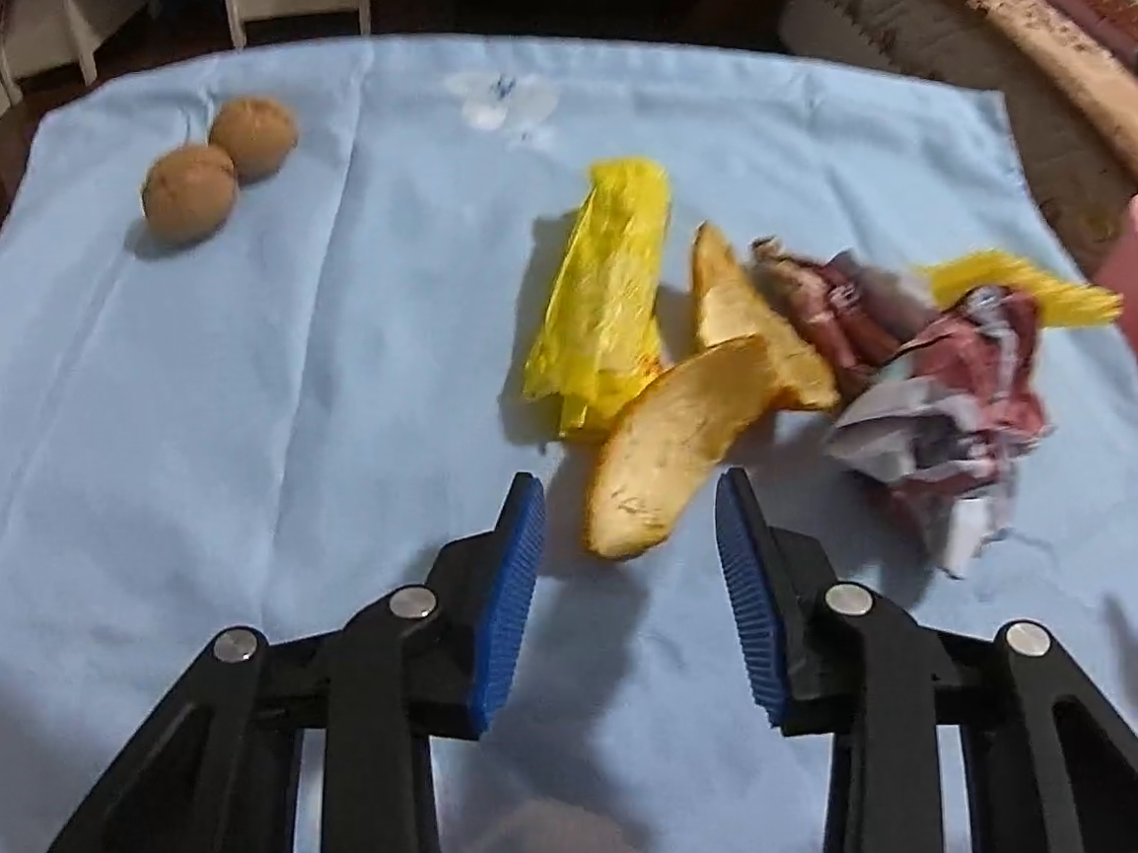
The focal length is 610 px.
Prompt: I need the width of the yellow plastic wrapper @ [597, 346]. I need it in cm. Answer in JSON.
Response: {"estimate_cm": 3.0}

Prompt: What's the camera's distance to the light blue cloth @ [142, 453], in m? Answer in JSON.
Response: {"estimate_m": 0.128}

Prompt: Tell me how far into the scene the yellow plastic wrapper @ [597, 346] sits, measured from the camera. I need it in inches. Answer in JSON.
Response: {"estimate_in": 6.1}

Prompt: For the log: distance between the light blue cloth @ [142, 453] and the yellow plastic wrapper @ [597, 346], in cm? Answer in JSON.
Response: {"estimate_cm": 13.6}

